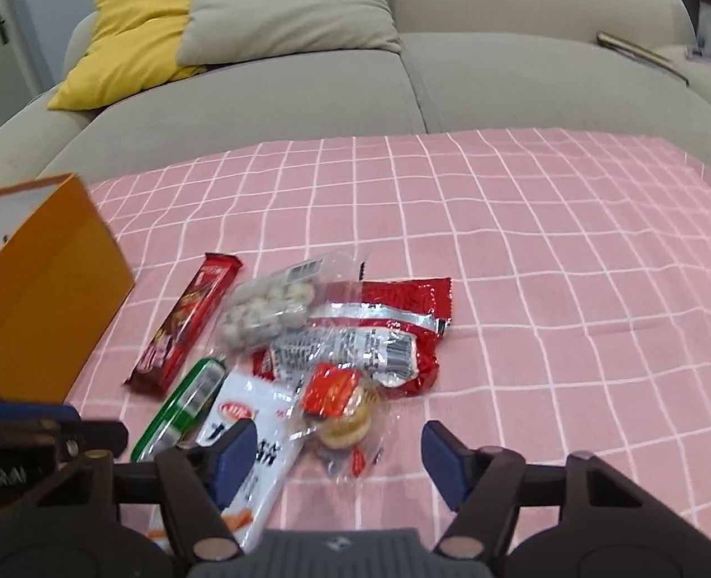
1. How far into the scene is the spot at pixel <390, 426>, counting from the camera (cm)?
21.5 centimetres
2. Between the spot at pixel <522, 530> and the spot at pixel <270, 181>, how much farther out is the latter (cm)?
25.2 centimetres
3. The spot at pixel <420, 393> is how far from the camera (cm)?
22.7 centimetres
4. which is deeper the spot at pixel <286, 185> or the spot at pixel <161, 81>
the spot at pixel <161, 81>
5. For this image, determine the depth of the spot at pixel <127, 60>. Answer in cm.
72.7 centimetres
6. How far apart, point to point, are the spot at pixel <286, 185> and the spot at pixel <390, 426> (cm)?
27.1 centimetres
